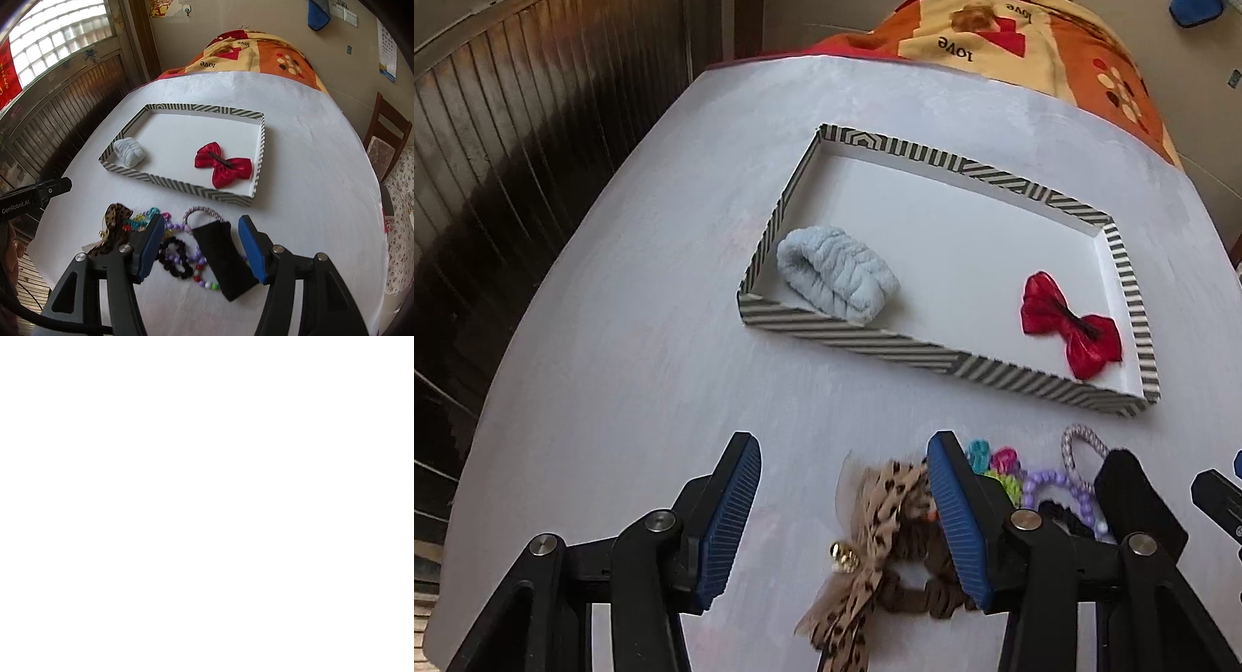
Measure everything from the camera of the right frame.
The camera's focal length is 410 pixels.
What's the depth of the surface at [726, 7] in this frame?
[A] 1.094 metres
[B] 0.564 metres
=> B
Between the surface at [543, 126] and the leopard-print bow at pixel [873, 529], what's closest to the camera?
[A] the leopard-print bow at pixel [873, 529]
[B] the surface at [543, 126]
=> A
Report the depth value at the light blue scrunchie at pixel [839, 278].
[A] 0.125 metres
[B] 0.027 metres
[C] 0.058 metres
[D] 0.269 metres
=> D
